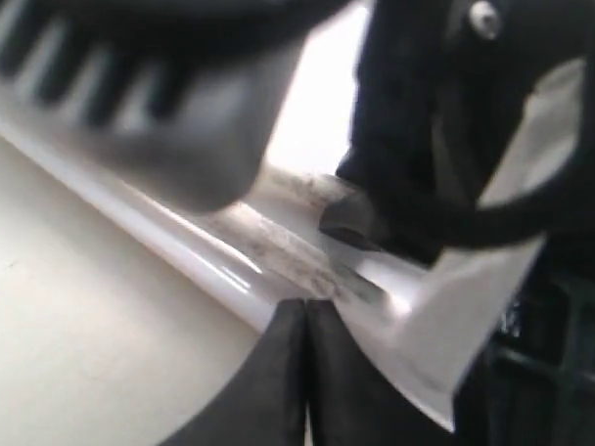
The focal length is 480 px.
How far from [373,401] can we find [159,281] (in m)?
0.10

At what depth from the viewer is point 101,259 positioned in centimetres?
15.2

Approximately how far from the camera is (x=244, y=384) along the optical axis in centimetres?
7.9

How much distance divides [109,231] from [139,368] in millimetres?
45

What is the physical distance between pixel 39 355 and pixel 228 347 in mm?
52

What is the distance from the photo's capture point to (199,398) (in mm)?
142

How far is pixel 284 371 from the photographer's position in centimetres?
8.4

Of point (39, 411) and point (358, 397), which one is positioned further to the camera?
point (39, 411)

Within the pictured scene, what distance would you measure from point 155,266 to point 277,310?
0.06 m

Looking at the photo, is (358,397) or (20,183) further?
(20,183)

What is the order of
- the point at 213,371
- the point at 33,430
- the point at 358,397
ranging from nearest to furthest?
the point at 358,397
the point at 33,430
the point at 213,371

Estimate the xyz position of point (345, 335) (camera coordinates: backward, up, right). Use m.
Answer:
(-0.096, -0.022, 0.010)

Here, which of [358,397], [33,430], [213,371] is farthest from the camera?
[213,371]

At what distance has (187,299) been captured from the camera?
154 mm

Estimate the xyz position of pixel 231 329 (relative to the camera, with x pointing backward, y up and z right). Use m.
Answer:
(-0.154, -0.034, -0.021)

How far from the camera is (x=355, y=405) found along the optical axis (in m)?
0.07

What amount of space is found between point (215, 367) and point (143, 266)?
39 mm

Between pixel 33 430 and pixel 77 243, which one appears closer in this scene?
pixel 33 430

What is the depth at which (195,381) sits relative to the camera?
14.3cm

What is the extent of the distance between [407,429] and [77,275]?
0.12 meters

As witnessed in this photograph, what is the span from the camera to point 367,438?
0.209 feet

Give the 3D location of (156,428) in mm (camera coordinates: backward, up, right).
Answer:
(-135, -56, -38)

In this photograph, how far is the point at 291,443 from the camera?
6.3cm
